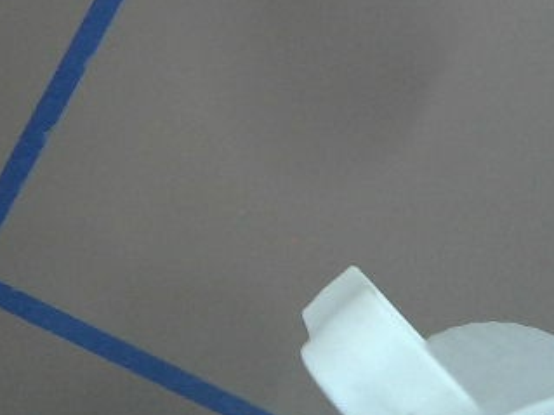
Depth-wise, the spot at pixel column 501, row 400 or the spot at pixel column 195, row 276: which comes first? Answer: The spot at pixel column 501, row 400
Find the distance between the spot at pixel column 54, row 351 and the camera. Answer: 342 millimeters
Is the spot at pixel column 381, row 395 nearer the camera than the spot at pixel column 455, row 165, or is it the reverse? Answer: The spot at pixel column 381, row 395
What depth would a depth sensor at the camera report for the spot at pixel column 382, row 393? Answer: 162 millimeters
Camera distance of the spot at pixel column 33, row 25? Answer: 318 millimeters
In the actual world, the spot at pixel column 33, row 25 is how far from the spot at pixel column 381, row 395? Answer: 223 millimeters
